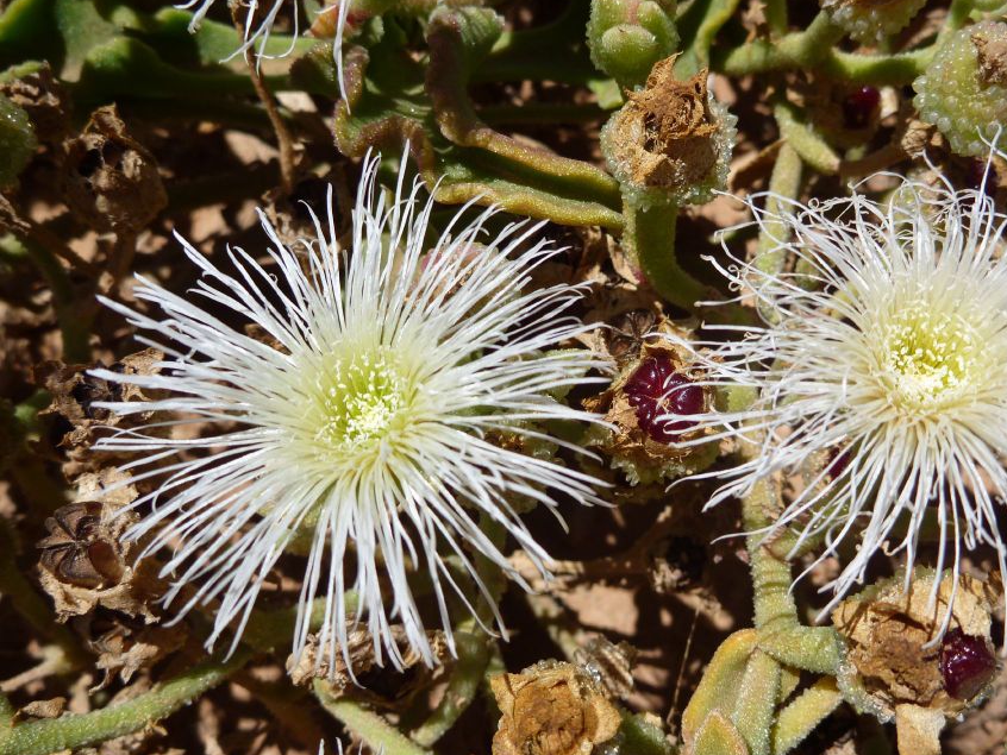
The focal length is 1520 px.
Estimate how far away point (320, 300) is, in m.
0.10
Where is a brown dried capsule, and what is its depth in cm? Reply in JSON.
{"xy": [552, 718], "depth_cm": 9.7}
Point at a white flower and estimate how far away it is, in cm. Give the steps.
Location: (352, 414)
Opposite edges: (130, 538), (575, 289)
Apparent size = √((575 − 130)² + (538 − 289)²) = 510 px
Physical size ≈ 3.4 cm
Distance = focal length × physical size ÷ apparent size = 1520 × 3.4 ÷ 510 = 10.1 cm
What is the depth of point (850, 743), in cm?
11.5
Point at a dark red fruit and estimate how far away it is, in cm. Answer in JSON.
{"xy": [662, 398], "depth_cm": 9.9}
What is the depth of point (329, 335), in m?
0.10
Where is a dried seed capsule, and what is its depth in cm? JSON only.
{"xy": [669, 140], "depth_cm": 9.7}
